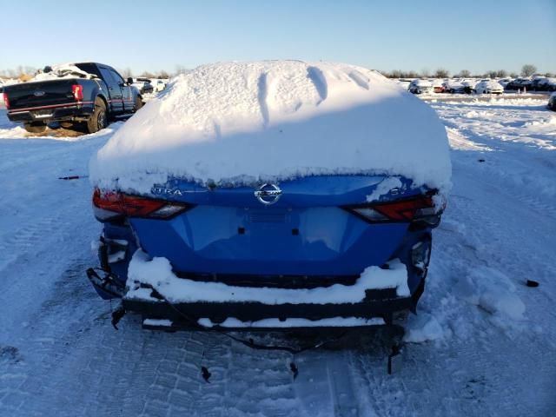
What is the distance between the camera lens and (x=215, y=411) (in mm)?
2244

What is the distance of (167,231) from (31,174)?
6.10 m

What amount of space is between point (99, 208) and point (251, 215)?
833 millimetres

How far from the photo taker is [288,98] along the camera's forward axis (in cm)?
268

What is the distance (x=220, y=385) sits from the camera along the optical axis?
242 centimetres

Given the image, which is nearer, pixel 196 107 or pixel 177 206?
pixel 177 206

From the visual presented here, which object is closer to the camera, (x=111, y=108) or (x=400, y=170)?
(x=400, y=170)

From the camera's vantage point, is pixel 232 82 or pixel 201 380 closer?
pixel 201 380

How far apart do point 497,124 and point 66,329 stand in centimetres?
1638

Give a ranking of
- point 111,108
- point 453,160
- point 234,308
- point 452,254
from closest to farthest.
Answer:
point 234,308
point 452,254
point 453,160
point 111,108

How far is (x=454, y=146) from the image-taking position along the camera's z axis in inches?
441

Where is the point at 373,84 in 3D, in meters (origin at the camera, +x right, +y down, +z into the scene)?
(0.66, -0.86, 3.09)

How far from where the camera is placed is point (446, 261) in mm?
3941

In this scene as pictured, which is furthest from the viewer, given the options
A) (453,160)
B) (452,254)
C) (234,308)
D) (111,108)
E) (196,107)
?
(111,108)

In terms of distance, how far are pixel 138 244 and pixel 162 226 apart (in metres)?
0.21

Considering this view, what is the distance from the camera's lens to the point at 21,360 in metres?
2.61

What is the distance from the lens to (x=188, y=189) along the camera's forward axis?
2139 millimetres

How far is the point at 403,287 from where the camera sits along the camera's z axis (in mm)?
2225

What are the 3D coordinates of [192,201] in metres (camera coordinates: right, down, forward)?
(-0.41, -0.03, 2.15)

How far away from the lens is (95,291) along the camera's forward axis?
136 inches

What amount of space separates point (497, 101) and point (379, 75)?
2890 cm

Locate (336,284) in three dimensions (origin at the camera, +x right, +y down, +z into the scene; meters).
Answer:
(0.30, 0.38, 2.25)

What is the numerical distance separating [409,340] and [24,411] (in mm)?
2192
